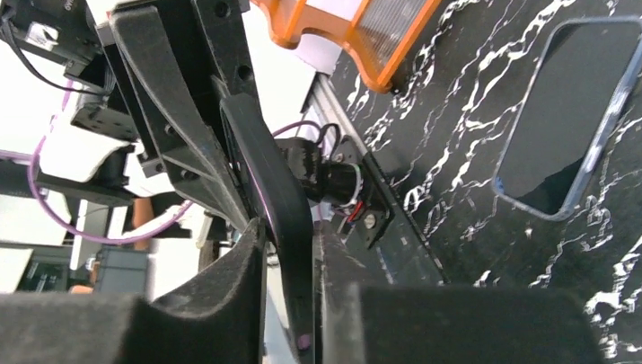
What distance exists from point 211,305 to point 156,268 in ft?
9.617

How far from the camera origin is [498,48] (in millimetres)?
384

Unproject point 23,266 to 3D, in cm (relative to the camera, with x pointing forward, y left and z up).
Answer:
(254.4, 199.3, -56.6)

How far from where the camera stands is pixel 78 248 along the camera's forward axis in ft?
3.164

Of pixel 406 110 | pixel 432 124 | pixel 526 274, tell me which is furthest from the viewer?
pixel 406 110

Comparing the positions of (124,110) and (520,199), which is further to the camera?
(520,199)

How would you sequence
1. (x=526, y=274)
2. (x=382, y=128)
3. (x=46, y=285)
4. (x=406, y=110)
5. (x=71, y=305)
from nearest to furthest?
(x=71, y=305) → (x=526, y=274) → (x=406, y=110) → (x=382, y=128) → (x=46, y=285)

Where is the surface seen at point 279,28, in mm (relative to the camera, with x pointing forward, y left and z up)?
(511, 55, 203)

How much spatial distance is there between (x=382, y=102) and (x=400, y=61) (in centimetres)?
7.3

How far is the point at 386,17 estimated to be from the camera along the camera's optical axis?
561mm

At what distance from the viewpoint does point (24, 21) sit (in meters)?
0.216

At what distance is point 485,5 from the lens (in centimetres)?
41.0

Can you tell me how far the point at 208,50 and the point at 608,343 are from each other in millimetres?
305

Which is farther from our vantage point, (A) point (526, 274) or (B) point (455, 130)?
(B) point (455, 130)

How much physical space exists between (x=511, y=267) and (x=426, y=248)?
11.3 centimetres

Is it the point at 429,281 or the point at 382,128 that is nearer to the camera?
the point at 429,281

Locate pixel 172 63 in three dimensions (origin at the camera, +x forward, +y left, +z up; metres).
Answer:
(0.182, 0.070, 0.056)

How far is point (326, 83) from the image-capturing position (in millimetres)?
773

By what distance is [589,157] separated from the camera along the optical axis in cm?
27.8

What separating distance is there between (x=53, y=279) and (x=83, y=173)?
2.697 meters

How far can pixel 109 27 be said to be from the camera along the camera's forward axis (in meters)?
0.182

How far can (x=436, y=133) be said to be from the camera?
44.5 cm
